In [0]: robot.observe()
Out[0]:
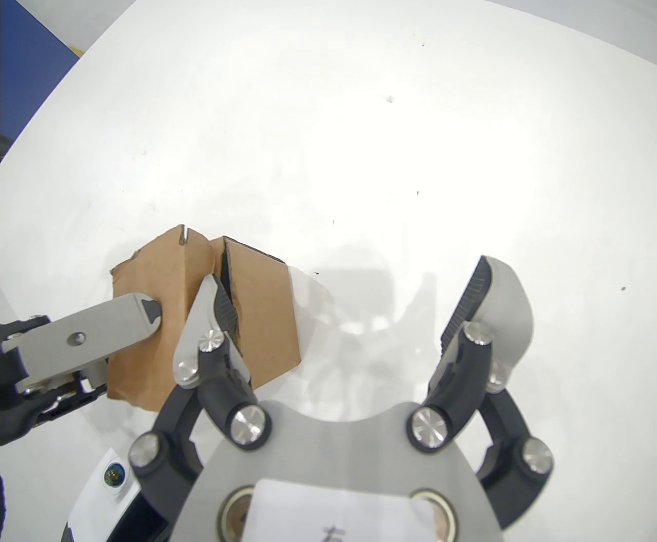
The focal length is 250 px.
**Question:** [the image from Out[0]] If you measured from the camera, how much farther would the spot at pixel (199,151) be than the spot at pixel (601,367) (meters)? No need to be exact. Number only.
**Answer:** 0.10

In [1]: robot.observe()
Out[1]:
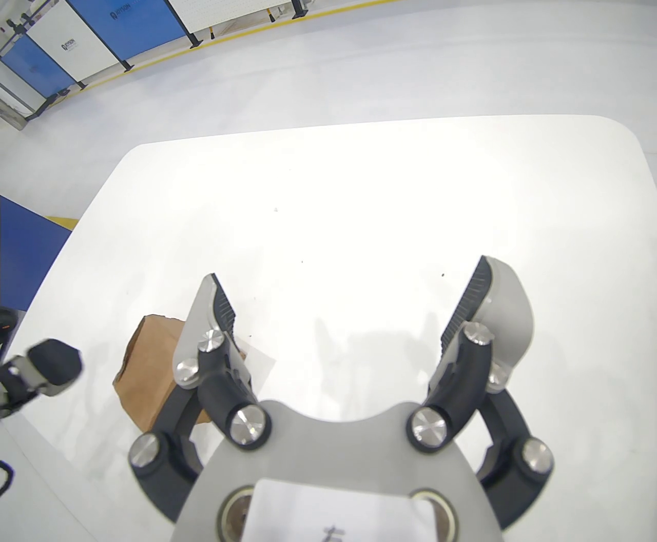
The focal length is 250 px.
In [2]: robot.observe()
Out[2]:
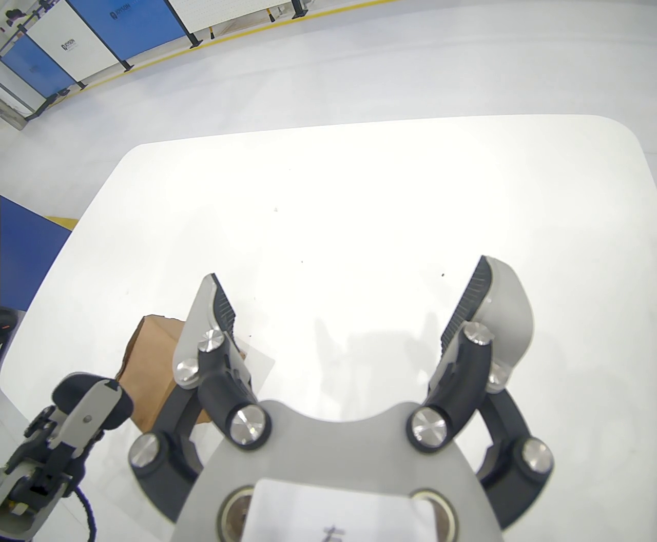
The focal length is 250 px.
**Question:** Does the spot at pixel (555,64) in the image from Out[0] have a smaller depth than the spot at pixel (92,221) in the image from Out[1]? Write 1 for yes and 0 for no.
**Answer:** 1

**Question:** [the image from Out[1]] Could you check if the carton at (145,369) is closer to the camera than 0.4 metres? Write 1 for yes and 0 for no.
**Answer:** 1

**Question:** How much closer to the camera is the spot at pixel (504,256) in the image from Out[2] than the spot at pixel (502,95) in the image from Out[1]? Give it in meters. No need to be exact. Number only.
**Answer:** 0.97

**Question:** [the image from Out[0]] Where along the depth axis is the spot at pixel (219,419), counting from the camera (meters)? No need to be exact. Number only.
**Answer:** 0.06

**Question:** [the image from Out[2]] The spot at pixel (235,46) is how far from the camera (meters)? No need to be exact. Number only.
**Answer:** 2.43

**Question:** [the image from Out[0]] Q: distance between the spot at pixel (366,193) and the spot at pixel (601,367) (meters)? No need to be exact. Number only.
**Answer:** 0.21

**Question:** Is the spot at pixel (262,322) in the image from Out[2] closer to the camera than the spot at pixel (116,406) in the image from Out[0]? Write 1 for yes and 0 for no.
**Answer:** 0

